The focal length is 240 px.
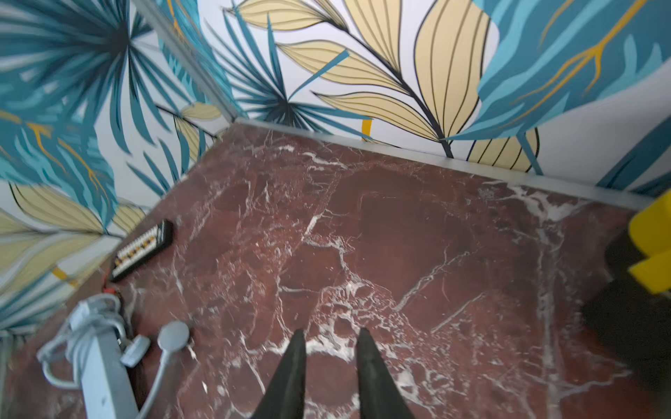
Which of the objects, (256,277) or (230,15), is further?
(230,15)

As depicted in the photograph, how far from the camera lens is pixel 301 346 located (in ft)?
0.271

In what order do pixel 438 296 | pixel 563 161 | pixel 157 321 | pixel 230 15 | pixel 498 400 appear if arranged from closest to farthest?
pixel 498 400
pixel 438 296
pixel 563 161
pixel 157 321
pixel 230 15

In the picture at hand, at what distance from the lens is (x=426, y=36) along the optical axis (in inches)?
10.75

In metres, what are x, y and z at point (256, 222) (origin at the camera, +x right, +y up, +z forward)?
(-0.135, -0.029, 0.434)

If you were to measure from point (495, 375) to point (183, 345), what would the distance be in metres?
0.386

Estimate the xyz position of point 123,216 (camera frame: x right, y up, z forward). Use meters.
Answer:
(-0.566, -0.026, 0.644)

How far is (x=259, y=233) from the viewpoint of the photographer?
41.7 cm

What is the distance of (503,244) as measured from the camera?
0.265 metres

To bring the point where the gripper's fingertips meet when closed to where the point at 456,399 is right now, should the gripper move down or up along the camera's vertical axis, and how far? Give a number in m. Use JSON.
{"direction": "down", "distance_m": 0.113}

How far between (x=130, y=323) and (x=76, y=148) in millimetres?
412

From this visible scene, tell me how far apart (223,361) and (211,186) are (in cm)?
36.8

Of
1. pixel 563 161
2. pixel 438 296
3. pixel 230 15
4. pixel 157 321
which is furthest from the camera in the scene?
pixel 230 15

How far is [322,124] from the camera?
521mm

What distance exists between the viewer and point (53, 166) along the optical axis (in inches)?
20.58

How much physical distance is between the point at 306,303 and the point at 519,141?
0.336 metres

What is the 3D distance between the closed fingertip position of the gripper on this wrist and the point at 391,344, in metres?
0.193

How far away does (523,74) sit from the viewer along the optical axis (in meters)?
0.245

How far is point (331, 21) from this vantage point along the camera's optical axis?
33.0cm

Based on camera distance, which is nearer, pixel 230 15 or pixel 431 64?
pixel 431 64

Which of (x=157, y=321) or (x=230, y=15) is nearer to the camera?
(x=157, y=321)

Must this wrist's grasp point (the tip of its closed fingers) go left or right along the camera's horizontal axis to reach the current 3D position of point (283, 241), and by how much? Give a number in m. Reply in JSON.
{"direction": "left", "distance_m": 0.076}

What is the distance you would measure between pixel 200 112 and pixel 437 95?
2.224 ft

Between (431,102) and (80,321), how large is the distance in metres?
0.637

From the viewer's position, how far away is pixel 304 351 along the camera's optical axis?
8.5 centimetres

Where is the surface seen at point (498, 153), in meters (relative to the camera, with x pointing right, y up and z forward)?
(0.234, 0.068, 0.325)

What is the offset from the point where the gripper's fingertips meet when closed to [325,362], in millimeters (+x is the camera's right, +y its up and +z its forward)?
(-6, -115, 173)
